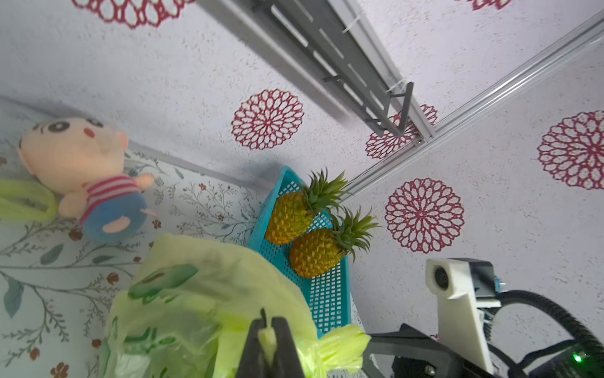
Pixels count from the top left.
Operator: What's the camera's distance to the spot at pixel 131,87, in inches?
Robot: Somewhere near 15.1 in.
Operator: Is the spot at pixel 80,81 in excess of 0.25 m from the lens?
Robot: Yes
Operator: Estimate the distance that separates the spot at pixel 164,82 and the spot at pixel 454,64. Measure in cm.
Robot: It comes to 61.7 cm.
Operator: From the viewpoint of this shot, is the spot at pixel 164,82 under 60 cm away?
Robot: Yes
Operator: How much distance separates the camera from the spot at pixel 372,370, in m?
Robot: 0.229 m or so.
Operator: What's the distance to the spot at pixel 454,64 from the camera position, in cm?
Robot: It's about 62.1 cm away.
